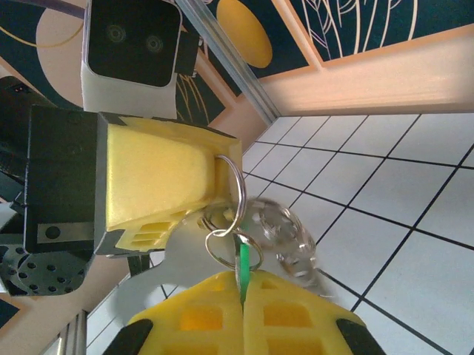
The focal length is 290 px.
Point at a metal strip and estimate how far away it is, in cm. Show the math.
Pixel: (196, 11)
Opposite edges: (221, 63), (237, 52)
Size in the image = √((237 − 221)² + (63 − 52)²) = 19 px
Physical size ≈ 4.9 cm
Distance from the camera = focal length × physical size / size in the image = 290 × 4.9 / 19 = 74.8 cm
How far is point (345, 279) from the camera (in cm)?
34.3
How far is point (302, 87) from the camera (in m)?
0.674
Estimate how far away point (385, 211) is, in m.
0.374
